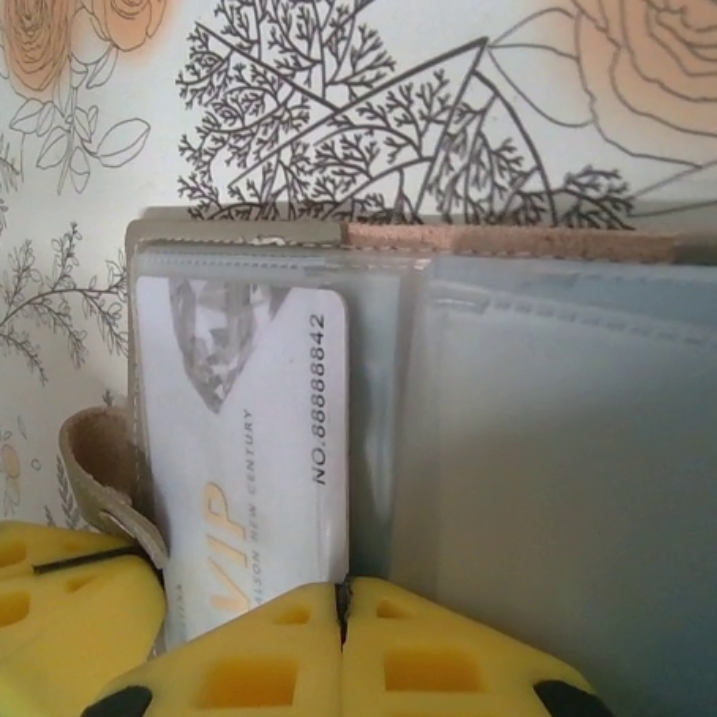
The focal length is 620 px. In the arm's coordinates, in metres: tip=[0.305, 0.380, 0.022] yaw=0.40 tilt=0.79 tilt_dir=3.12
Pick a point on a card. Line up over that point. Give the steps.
Card: at (242, 362)
Spot straight below the gripper: (372, 594)
Gap right in the image ≈ -0.018 m
Gap up in the image ≈ 0.037 m
Image right, in the arm's axes = (cos(yaw), sin(yaw)) = (cos(0.40), sin(0.40)) = (0.921, 0.389)
Image up, in the arm's axes = (-sin(yaw), cos(yaw)) = (-0.389, 0.921)
Move = gap right × image right + gap up × image up = -0.018 × (0.921, 0.389) + 0.037 × (-0.389, 0.921) = (-0.031, 0.027) m
Goal = tip + move = (0.305, 0.380) + (-0.031, 0.027) = (0.274, 0.407) m
Length of the move = √((-0.031)² + 0.027²) = 0.041 m
Lined up already (within 0.02 m)? 0.041 ≥ 0.02, so no
